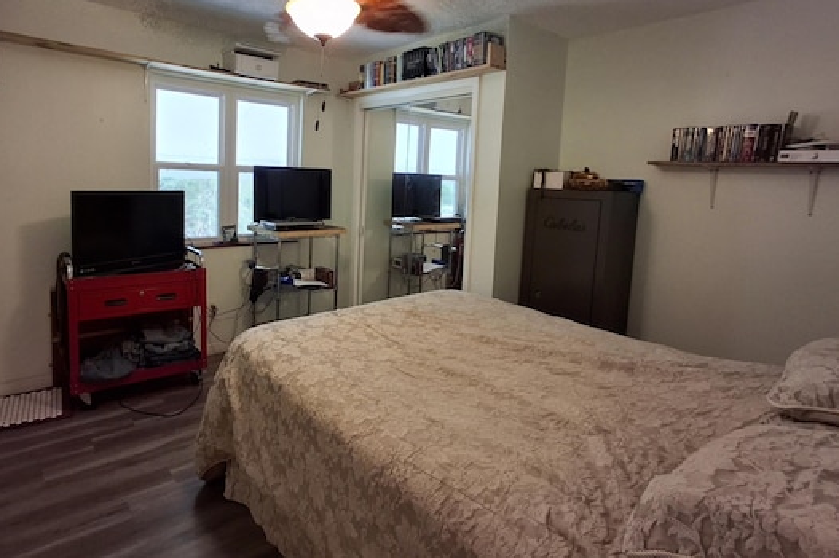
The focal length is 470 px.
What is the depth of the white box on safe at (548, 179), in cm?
314.4
